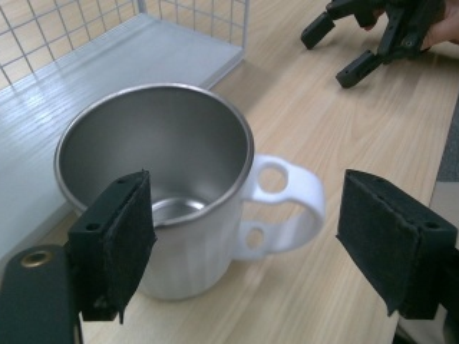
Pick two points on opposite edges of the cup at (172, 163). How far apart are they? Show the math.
Real span ≈ 11.8 cm
Edges: (116, 93), (248, 258)
Span in the image = √((248 − 116)² + (258 − 93)²) = 211 px
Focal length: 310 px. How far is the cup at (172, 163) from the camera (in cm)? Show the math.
Depth = focal length × real span ÷ span in the image = 310 × 11.8 ÷ 211 = 17.3 cm
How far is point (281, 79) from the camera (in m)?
0.342
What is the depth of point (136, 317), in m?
0.189
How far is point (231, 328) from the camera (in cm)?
18.6
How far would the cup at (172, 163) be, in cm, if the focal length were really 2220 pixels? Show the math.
Depth = focal length × real span ÷ span in the image = 2220 × 11.8 ÷ 211 = 124.2 cm
